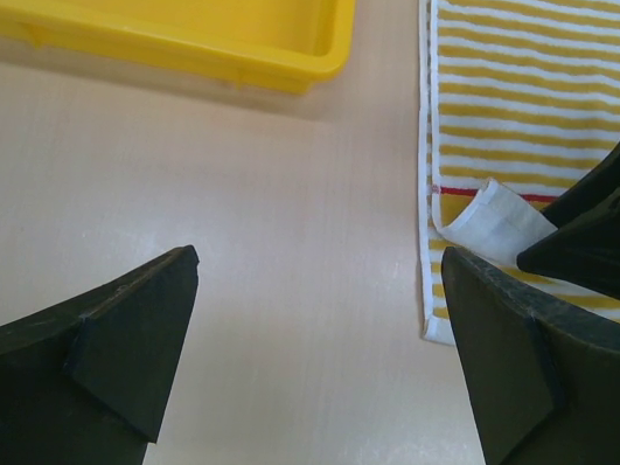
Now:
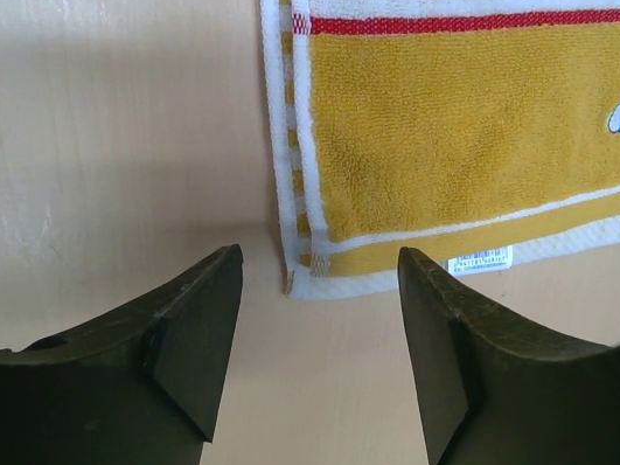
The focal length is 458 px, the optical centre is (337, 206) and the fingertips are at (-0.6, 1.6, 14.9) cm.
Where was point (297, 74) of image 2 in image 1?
[433, 211]
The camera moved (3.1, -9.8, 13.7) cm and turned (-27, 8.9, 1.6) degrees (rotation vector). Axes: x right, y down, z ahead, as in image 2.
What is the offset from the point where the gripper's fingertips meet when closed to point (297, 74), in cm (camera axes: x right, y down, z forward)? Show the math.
Same point in image 1: (433, 211)
Lens distortion: small
Corrected for the turn = (433, 211) rotated by (27, -8.9, -1.6) degrees = (363, -21)
Parallax in y = -21 - 74 = -95 px
Pixels from centre = -21 - 206 = -227 px
Depth = (focal length · move down - pixels from centre · move ahead) / parallax = (458 · (-9.8) - (-227) · 13.7) / (-95) = (-4488.4 - (-3109.9)) / (-95) = -1378.5 / (-95) = 14.5 cm
Right of the camera = (x - centre x) · depth / focal length = (297 - 337) · 14.5 / 458 = -1.3 cm
Down from the camera = (y - centre y) · depth / focal length = (74 - 206) · 14.5 / 458 = -4.2 cm
From the fingertips = (right, down, depth) - fingertips = (-1.3, -4.2, 14.5) - (-0.6, 1.6, 14.9) = (-0.7, -5.8, -0.4) cm
Would the fingertips close on that exact spot? no
